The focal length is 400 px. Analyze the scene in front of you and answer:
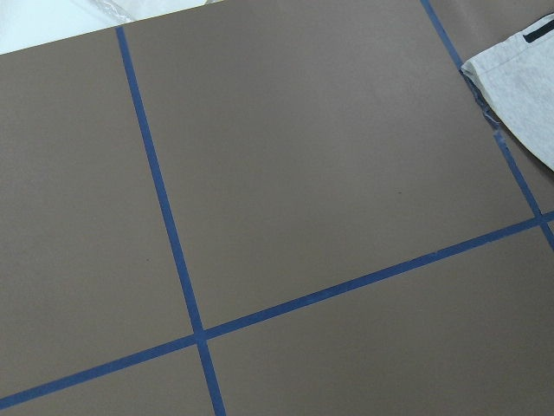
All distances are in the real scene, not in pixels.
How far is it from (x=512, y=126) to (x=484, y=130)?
0.110 ft

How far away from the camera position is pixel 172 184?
0.458m

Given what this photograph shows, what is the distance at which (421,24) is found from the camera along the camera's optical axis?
0.532 metres

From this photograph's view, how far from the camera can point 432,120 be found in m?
0.492

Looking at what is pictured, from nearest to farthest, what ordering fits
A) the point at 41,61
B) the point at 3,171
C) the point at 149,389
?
the point at 149,389, the point at 3,171, the point at 41,61

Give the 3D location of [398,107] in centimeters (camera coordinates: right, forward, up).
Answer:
(14.9, 49.5, 12.6)

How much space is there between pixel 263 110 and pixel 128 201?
19.0 cm

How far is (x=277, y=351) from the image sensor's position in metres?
0.411

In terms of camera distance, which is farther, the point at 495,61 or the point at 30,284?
the point at 495,61

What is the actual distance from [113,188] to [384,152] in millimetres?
315

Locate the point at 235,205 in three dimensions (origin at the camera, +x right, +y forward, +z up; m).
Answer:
(-0.048, 0.453, 0.005)

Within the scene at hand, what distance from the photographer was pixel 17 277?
0.422 metres

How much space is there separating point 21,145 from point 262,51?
0.309m

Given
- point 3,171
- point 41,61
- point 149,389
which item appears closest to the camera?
point 149,389

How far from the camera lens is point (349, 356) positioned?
41.1 centimetres

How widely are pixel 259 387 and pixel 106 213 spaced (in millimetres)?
247

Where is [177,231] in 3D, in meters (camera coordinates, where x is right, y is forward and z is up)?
(-0.110, 0.442, -0.024)

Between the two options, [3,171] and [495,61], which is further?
[495,61]

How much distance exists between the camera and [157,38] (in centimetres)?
51.2

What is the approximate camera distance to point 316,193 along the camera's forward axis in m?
0.460

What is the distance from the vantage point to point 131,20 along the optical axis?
631 millimetres

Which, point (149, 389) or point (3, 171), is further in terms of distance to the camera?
point (3, 171)

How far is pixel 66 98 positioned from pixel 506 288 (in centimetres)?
55.1
